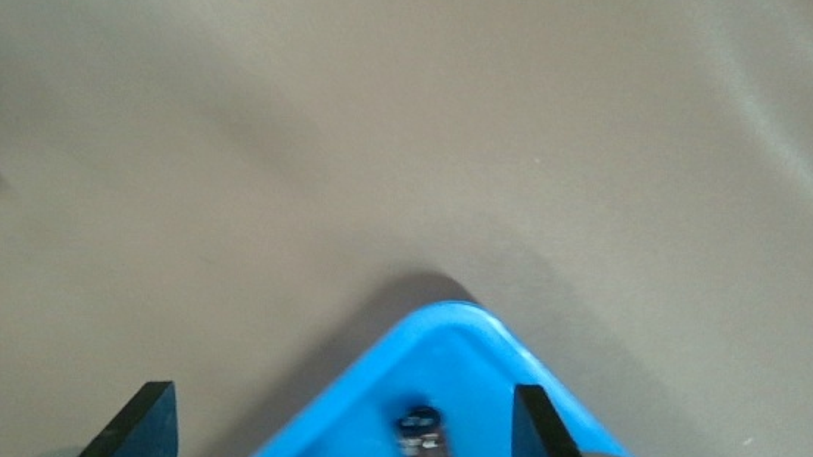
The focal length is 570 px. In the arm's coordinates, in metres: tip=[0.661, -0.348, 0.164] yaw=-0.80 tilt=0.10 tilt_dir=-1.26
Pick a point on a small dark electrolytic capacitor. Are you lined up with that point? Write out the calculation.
Small dark electrolytic capacitor: at (423, 440)
Going straight down, the gripper lands at: (335, 270)
Offset right in the image ≈ 0.046 m
Offset up in the image ≈ -0.093 m
Image right, in the arm's axes = (cos(yaw), sin(yaw)) = (cos(-0.80), sin(-0.80)) = (0.697, -0.717)
Image up, in the arm's axes = (-sin(yaw), cos(yaw)) = (0.717, 0.697)
Move = offset right × image right + offset up × image up = 0.046 × (0.697, -0.717) + (-0.093) × (0.717, 0.697) = (-0.035, -0.098) m
Target = tip + move = (0.661, -0.348) + (-0.035, -0.098) = (0.626, -0.446) m
Distance to move = √((-0.035)² + (-0.098)²) = 0.104 m
Lined up (within 0.02 m)? 0.104 ≥ 0.02, so no
